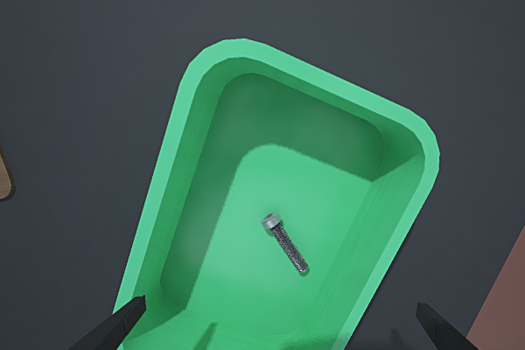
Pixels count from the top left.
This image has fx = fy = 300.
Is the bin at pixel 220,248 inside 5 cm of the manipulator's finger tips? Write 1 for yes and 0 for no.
0
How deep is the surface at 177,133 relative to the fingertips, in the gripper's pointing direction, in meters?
0.023 m
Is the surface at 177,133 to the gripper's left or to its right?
Left
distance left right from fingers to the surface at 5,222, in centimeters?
17.4 cm left
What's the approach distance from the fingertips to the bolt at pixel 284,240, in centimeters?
6.8 cm
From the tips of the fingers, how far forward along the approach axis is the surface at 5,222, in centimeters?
7.4 cm
